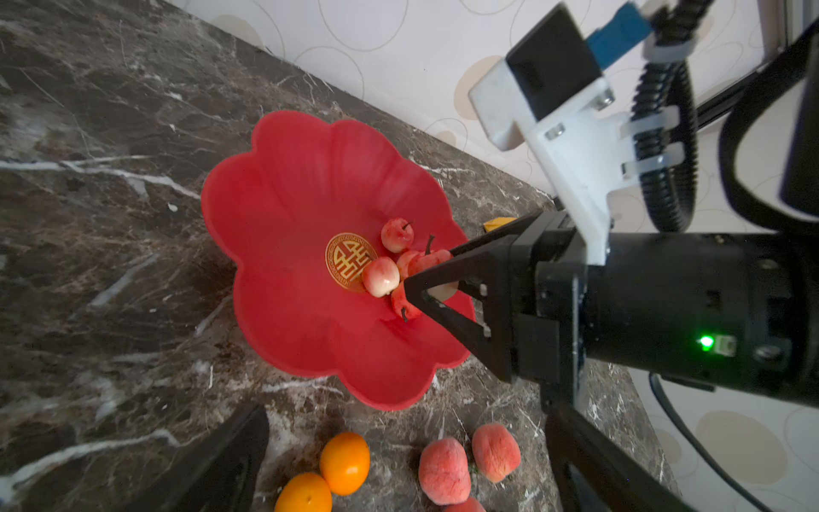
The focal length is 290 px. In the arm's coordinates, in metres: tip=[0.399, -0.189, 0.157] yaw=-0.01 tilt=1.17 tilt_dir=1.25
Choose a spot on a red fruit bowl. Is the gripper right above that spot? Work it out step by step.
Red fruit bowl: at (300, 201)
Where the gripper would land: (279, 442)
Offset right in the image ≈ -0.030 m, ignoring height (the point only appears right of the landing spot because of the viewpoint)
Offset up in the image ≈ 0.180 m
Image right, in the arm's axes = (cos(yaw), sin(yaw)) = (cos(-0.01), sin(-0.01)) = (1.000, -0.010)
Image up, in the arm's axes = (-sin(yaw), cos(yaw)) = (0.010, 1.000)
Move = offset right × image right + offset up × image up = -0.030 × (1.000, -0.010) + 0.180 × (0.010, 1.000) = (-0.028, 0.180) m
Goal = tip + move = (0.399, -0.189) + (-0.028, 0.180) = (0.371, -0.009) m
Length of the move = √((-0.028)² + 0.180²) = 0.182 m
Lined up (within 0.02 m)? 0.182 ≥ 0.02, so no
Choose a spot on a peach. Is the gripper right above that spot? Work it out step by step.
Peach: at (445, 478)
Where the gripper would land: (279, 442)
Offset right in the image ≈ 0.116 m
Offset up in the image ≈ -0.020 m
Image right, in the arm's axes = (cos(yaw), sin(yaw)) = (cos(-0.01), sin(-0.01)) = (1.000, -0.010)
Image up, in the arm's axes = (-sin(yaw), cos(yaw)) = (0.010, 1.000)
Move = offset right × image right + offset up × image up = 0.116 × (1.000, -0.010) + (-0.020) × (0.010, 1.000) = (0.116, -0.021) m
Goal = tip + move = (0.399, -0.189) + (0.116, -0.021) = (0.515, -0.210) m
Length of the move = √(0.116² + (-0.021)²) = 0.118 m
Lined up (within 0.02 m)? 0.118 ≥ 0.02, so no
